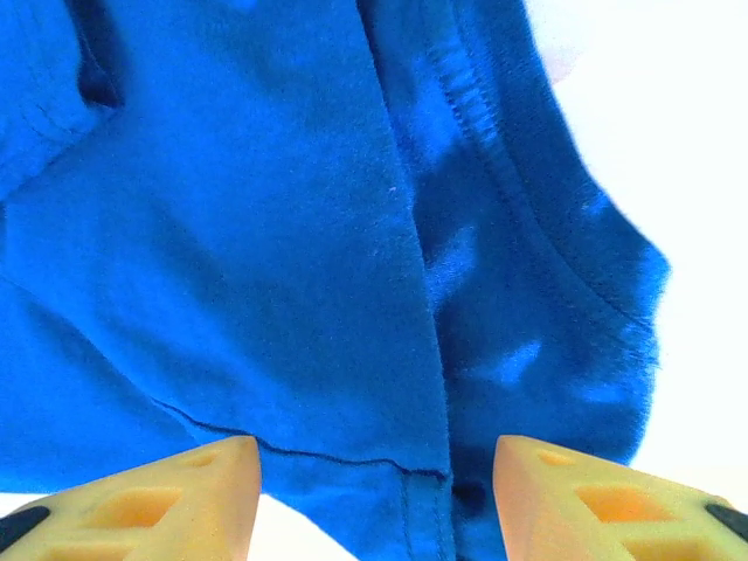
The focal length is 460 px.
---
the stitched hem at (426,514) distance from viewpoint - 12.1 cm.
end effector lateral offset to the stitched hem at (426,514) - 1.3 cm right.
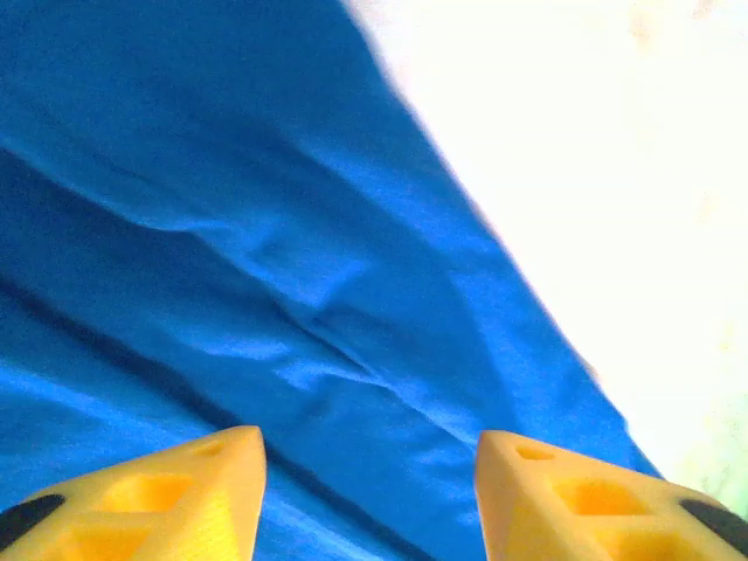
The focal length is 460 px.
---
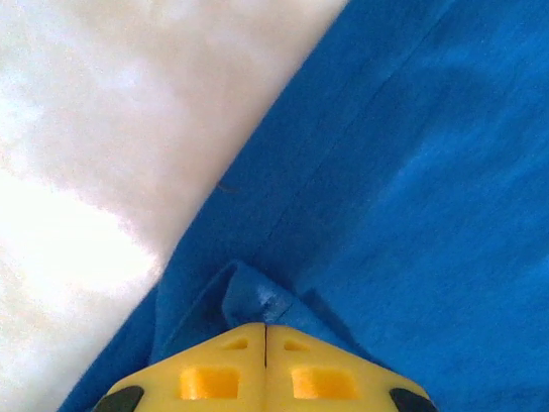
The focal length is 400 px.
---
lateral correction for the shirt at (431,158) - 3.9 cm right.
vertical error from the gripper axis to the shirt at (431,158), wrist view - 4.0 cm up.
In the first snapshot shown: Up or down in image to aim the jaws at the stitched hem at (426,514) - Down.
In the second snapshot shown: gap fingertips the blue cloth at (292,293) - 6.6 cm.
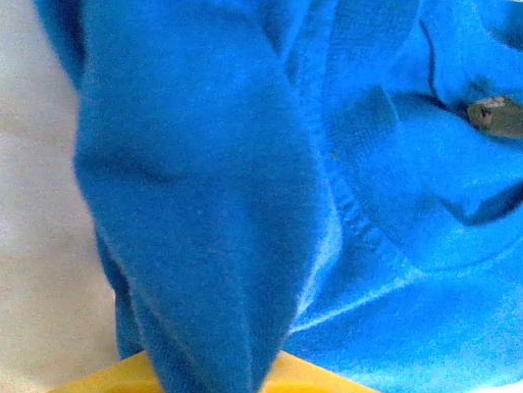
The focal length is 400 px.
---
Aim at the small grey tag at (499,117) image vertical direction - Up.
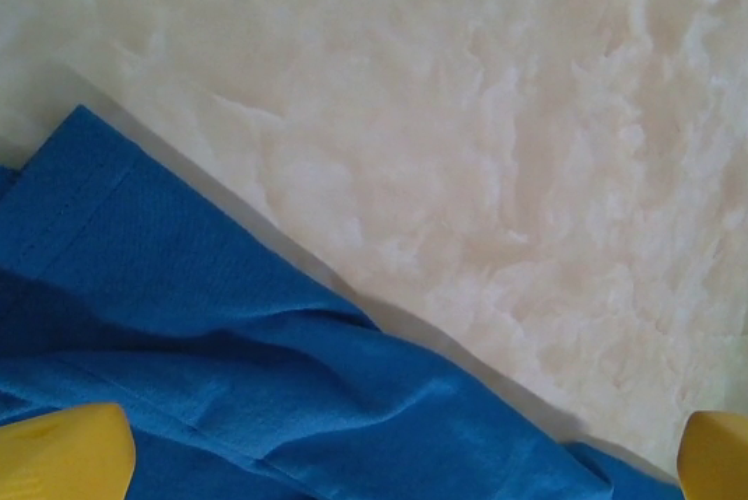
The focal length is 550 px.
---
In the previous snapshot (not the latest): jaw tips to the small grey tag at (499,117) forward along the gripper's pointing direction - 6.7 cm.
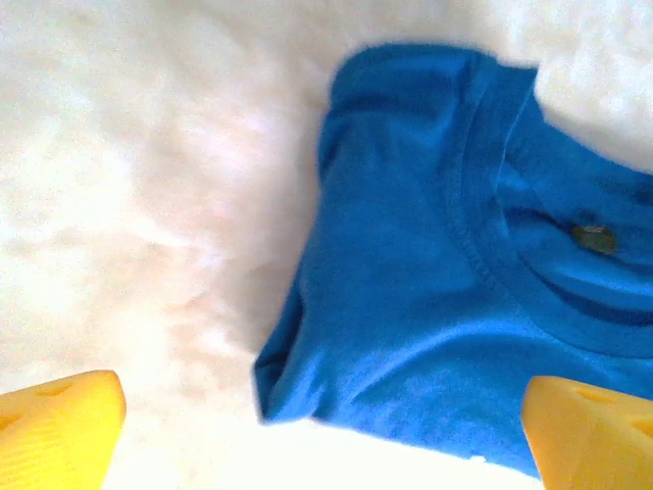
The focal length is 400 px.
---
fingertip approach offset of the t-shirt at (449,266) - 7.0 cm.
